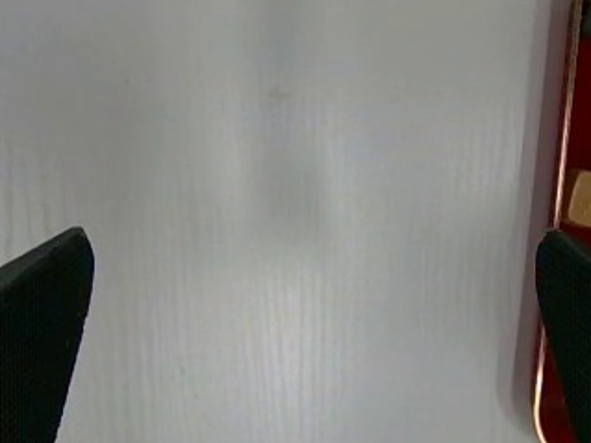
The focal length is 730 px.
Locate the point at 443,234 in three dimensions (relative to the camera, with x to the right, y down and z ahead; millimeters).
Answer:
(68, 6, 333)

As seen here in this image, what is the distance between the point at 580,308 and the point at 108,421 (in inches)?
9.69

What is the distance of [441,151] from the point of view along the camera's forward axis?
12.94 inches

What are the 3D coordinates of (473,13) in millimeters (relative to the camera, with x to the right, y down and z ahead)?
(82, -95, 324)

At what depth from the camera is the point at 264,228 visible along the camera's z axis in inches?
12.68

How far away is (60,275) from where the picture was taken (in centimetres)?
13.6

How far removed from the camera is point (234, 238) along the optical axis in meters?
0.32

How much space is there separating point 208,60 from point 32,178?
0.09 meters

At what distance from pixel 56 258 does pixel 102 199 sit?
183 millimetres

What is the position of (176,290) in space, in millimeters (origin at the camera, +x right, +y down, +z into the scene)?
(-51, 29, 320)

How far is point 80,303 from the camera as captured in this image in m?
0.15

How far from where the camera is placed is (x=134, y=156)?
312mm

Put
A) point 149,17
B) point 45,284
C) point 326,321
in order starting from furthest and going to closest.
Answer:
point 326,321
point 149,17
point 45,284

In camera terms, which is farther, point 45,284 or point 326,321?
point 326,321

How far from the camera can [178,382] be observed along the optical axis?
1.065ft

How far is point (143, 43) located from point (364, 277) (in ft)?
0.46

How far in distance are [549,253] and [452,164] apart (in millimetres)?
192

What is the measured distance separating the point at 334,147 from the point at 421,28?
0.07 meters

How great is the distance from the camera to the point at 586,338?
12.3cm

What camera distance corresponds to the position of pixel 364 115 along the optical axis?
0.32m

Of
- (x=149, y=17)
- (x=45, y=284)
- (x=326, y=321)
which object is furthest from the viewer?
(x=326, y=321)

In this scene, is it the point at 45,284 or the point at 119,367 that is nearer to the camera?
the point at 45,284

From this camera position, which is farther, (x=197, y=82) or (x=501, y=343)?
(x=501, y=343)
